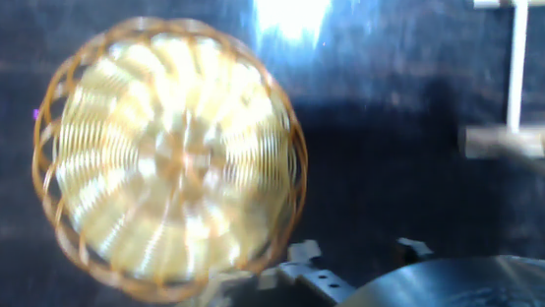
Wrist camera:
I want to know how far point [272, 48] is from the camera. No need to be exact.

37 centimeters

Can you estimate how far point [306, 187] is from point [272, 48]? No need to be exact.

12 centimeters

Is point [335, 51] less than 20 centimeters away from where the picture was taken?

Nope

